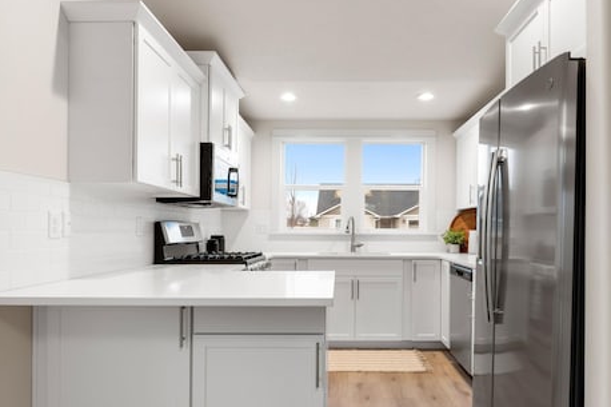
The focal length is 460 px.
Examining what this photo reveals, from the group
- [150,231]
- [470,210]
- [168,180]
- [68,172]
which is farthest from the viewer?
[470,210]

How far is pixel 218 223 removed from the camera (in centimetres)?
481

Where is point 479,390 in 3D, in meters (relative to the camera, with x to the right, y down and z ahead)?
(0.91, 0.98, 2.29)

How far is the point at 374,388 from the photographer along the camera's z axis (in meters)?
3.11

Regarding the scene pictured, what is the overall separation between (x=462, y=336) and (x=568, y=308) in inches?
80.9

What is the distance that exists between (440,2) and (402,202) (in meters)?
2.65

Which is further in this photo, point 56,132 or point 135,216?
point 135,216

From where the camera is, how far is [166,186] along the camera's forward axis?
2.55m

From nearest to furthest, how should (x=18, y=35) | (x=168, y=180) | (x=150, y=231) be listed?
(x=18, y=35) < (x=168, y=180) < (x=150, y=231)

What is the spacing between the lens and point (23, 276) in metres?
1.84

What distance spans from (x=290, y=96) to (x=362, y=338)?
2319 mm

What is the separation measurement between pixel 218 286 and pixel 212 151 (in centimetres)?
148

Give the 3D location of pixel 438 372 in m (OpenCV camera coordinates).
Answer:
(1.04, 1.33, 3.46)

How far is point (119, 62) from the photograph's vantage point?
2.19 m

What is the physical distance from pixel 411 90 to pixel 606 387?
2998 millimetres

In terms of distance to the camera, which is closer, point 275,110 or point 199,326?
point 199,326

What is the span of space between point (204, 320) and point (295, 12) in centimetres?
191

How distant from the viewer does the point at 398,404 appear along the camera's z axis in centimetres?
280

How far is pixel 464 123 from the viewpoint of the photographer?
4.59 metres

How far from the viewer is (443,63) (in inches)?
134

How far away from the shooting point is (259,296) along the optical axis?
1.60m

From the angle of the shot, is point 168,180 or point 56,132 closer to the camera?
point 56,132

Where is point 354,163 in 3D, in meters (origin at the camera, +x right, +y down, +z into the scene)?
(0.54, -0.43, 5.02)
